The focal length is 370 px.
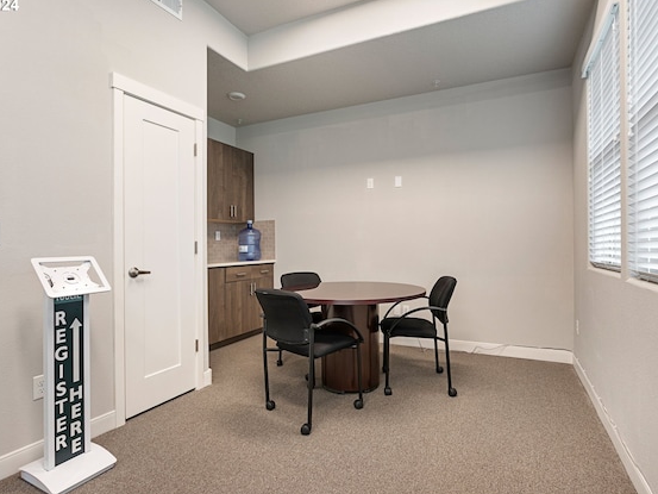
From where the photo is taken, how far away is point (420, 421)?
2.35 metres

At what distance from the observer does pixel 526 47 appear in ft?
10.1

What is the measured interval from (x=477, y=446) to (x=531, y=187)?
2.63 meters

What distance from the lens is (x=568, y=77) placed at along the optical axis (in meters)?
3.45

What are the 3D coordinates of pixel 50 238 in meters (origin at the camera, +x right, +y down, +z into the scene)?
(-1.53, -0.04, 2.10)

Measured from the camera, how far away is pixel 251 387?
3.03 meters

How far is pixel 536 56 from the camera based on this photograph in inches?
128

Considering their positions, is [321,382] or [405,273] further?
[405,273]

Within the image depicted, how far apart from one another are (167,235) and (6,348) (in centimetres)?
112

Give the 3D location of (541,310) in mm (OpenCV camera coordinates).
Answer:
(2123, 629, 3587)

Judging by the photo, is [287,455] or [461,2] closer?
[287,455]

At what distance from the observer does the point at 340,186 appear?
4599 mm

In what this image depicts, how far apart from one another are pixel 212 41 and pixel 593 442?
395cm

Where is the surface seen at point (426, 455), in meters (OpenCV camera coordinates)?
(0.53, 1.13, 1.97)

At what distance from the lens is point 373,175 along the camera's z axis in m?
4.41

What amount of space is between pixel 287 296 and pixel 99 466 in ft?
4.12

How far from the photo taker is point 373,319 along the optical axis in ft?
9.54

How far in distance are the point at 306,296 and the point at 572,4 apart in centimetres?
280

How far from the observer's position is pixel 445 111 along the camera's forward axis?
4.01 metres

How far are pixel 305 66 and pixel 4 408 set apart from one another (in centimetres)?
328

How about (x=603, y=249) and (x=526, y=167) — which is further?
(x=526, y=167)

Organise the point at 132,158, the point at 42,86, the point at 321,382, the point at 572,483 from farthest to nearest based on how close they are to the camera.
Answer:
the point at 321,382 > the point at 132,158 > the point at 42,86 > the point at 572,483

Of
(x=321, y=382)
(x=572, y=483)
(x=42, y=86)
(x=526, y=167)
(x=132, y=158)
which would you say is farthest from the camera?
(x=526, y=167)
